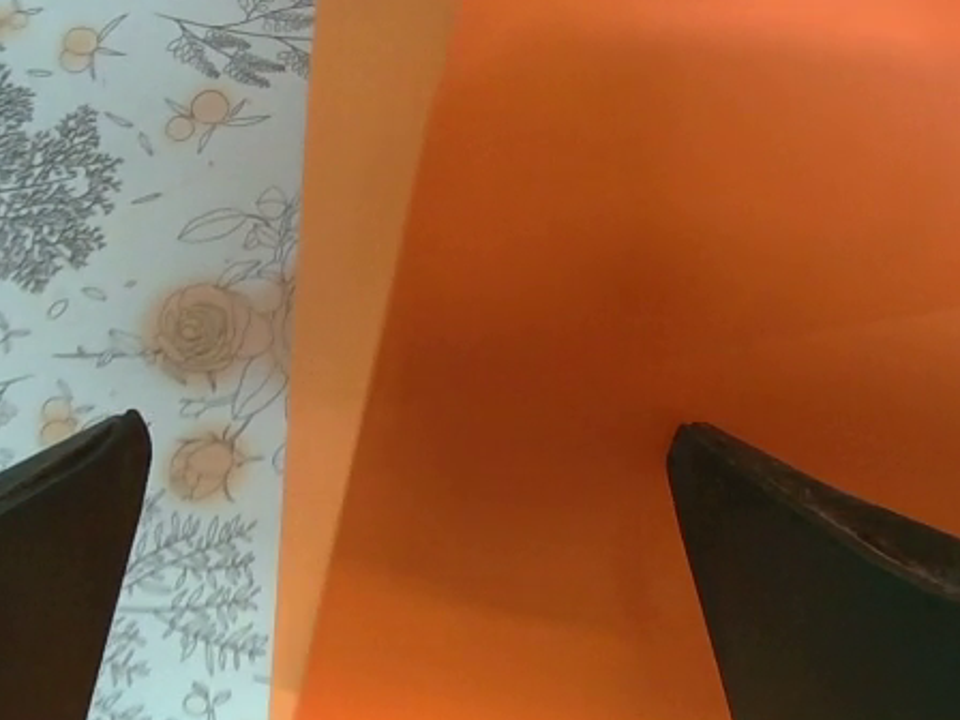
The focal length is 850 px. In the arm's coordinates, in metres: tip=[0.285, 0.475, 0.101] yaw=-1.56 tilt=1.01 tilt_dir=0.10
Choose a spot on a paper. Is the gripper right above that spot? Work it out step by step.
Paper: pixel (18, 41)
Where the gripper would land: (454, 444)
Error right in the image ≈ -0.136 m
Error up in the image ≈ 0.123 m
Image right, in the arm's axes = (cos(yaw), sin(yaw)) = (cos(-1.56), sin(-1.56)) = (0.011, -1.000)
Image up, in the arm's axes = (-sin(yaw), cos(yaw)) = (1.000, 0.011)
Move = error right * image right + error up * image up = -0.136 * (0.011, -1.000) + 0.123 * (1.000, 0.011) = (0.122, 0.137) m
New position = tip + move = (0.285, 0.475) + (0.122, 0.137) = (0.407, 0.612) m
Distance to move = sqrt(0.122^2 + 0.137^2) = 0.183 m
Lined up (within 0.02 m)? 0.183 >= 0.02, so no
